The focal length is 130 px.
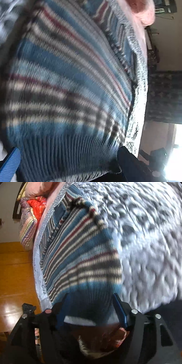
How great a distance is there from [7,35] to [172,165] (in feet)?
9.84

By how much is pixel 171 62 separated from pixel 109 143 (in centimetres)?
277.9

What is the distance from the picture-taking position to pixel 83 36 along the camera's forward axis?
10.50 inches

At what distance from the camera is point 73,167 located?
8.97 inches

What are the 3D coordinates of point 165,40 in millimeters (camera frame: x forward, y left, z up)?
(1998, -1428, 984)

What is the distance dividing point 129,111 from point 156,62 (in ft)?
7.57

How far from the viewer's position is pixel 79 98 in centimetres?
25.4

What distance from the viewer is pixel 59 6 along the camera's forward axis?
0.20 meters

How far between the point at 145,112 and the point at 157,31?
63.32 inches

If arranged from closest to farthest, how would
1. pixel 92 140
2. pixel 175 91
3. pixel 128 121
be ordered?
1. pixel 92 140
2. pixel 128 121
3. pixel 175 91

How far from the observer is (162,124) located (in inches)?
89.79

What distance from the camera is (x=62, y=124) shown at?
214mm

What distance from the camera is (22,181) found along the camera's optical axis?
0.442 feet

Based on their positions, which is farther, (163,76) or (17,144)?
(163,76)

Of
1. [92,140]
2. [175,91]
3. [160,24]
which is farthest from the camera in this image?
[175,91]

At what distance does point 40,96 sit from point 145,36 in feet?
6.72

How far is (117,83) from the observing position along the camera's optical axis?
1.387ft

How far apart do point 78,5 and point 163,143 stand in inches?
107.29

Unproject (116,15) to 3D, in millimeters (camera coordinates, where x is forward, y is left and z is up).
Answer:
(484, -123, 332)

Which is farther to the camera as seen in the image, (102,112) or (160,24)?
(160,24)

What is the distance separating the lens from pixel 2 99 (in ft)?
0.43

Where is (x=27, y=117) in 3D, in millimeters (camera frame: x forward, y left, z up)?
(156, 85, -34)

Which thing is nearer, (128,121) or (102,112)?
(102,112)
